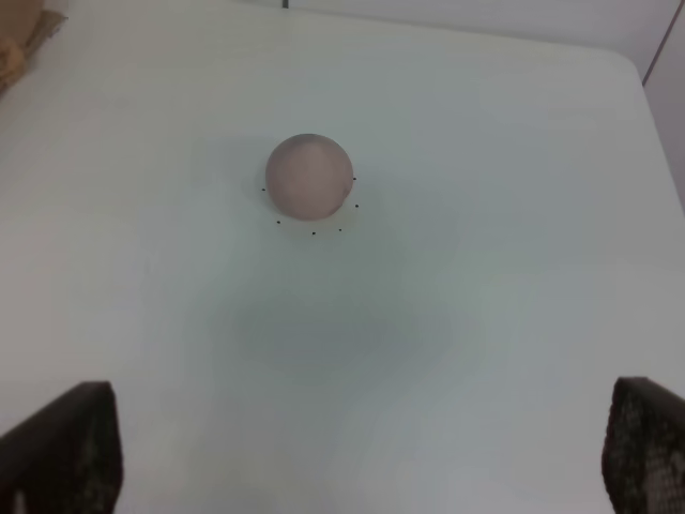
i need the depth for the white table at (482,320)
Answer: 46.4 centimeters
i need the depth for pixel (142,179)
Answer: 53.1 centimeters
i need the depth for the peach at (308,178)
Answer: 46.1 centimeters
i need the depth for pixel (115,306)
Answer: 44.9 centimeters
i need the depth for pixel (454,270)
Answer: 49.2 centimeters
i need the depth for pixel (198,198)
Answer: 52.1 centimeters
